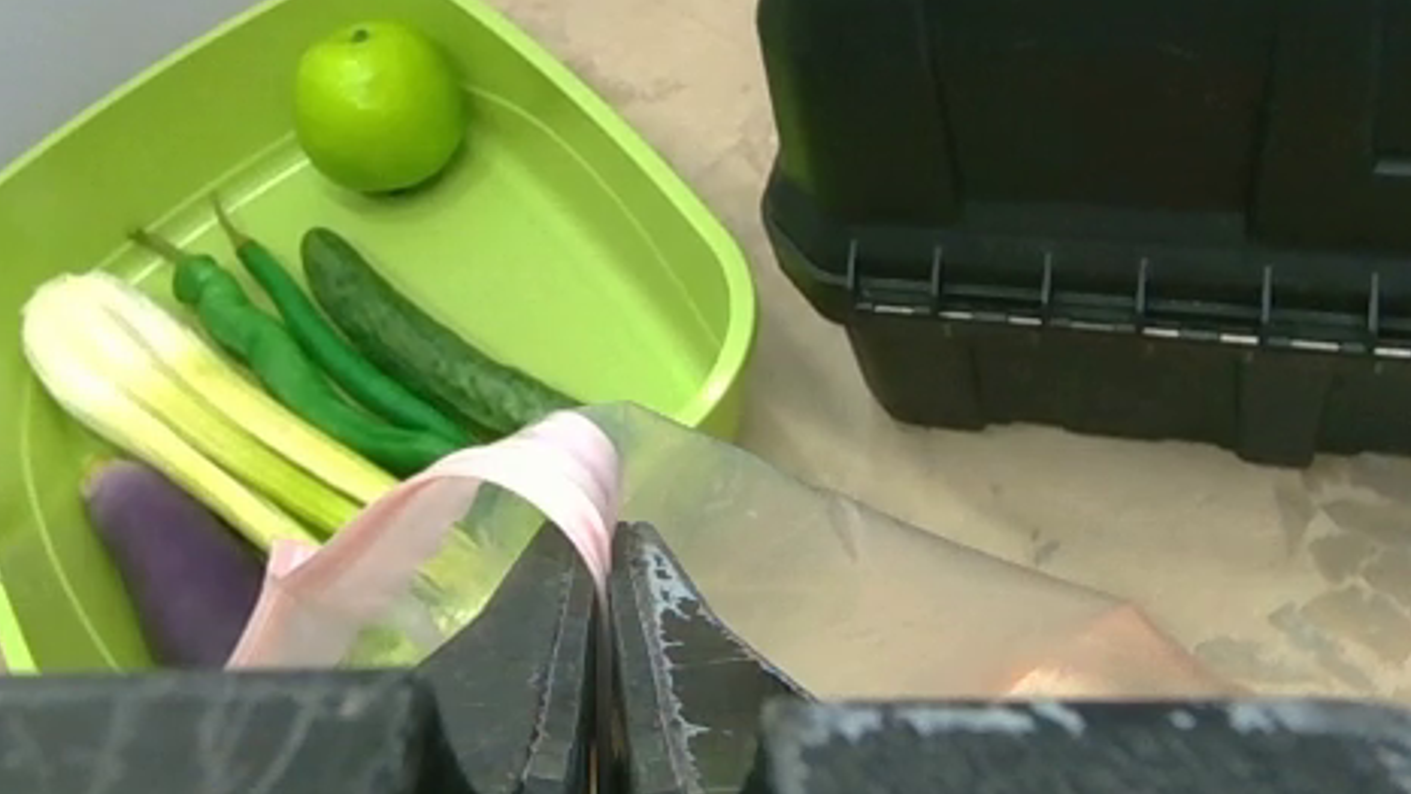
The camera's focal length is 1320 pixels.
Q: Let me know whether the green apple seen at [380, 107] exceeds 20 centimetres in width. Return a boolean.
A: false
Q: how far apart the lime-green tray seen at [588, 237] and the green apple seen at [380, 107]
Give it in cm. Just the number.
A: 11.4
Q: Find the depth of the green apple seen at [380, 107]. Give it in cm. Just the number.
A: 59.8
